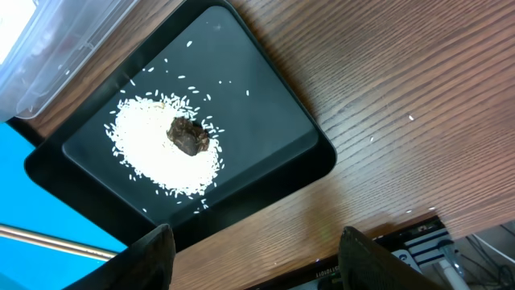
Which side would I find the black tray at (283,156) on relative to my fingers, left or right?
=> right
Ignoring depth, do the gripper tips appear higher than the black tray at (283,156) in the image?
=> no
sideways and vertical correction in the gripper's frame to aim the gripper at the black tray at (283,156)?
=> right by 30 mm; down by 61 mm
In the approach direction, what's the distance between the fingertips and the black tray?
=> 184 mm
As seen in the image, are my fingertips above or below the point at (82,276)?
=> above
